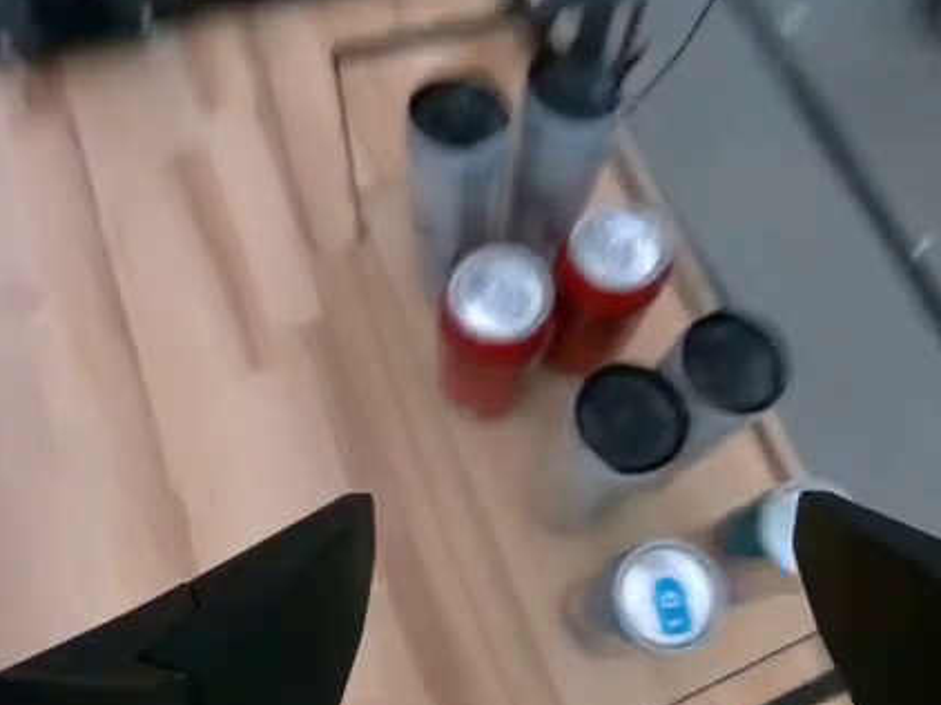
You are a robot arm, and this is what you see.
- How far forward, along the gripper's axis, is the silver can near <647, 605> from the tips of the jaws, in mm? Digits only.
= 178
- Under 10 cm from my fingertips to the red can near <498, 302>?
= No
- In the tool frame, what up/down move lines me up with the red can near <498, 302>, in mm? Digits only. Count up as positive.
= -33
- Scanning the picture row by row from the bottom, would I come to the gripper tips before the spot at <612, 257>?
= Yes
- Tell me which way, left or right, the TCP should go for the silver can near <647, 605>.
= right
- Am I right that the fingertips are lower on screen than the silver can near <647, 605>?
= No
